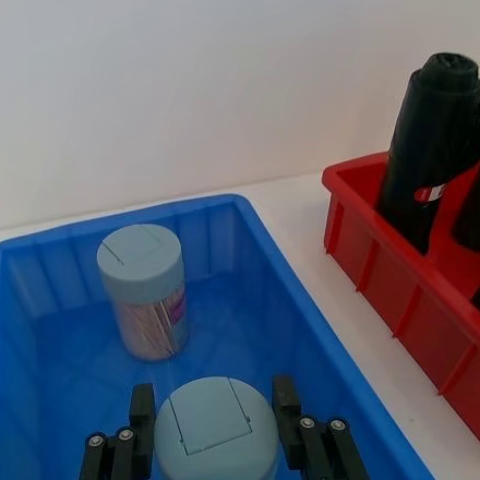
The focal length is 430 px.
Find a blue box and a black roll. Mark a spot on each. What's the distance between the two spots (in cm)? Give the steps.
Blue box: at (57, 375), depth: about 27.5 cm
Black roll: at (445, 122), depth: about 23.0 cm
Offset across the image: about 26.9 cm
Depth offset = 27.5 - 23.0 = 4.5 cm
Total distance = sqrt(offset across the image^2 + depth offset^2) = sqrt(26.9^2 + 4.5^2) = 27.3 cm
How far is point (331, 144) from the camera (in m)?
0.437
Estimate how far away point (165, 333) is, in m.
0.258
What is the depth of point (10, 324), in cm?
24.2
